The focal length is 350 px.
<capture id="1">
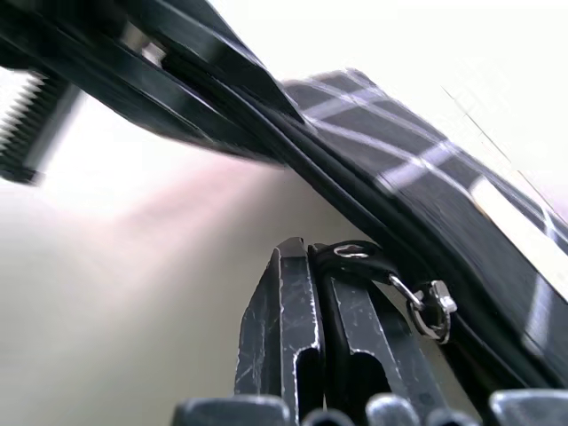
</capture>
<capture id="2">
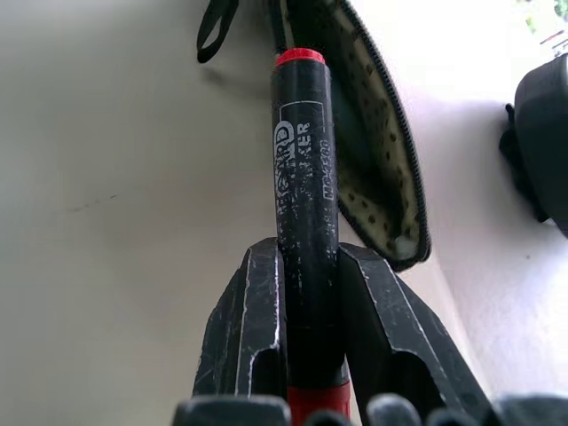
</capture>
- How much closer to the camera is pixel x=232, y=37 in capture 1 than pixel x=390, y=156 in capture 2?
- 8.5 centimetres
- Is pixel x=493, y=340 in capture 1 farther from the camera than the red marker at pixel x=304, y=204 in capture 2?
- no
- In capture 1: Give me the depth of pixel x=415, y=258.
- about 7.1 centimetres
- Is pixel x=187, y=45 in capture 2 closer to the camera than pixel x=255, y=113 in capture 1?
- no
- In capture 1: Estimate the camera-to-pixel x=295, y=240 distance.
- about 8.4 centimetres
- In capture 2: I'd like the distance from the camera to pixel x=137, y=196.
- about 16.8 centimetres
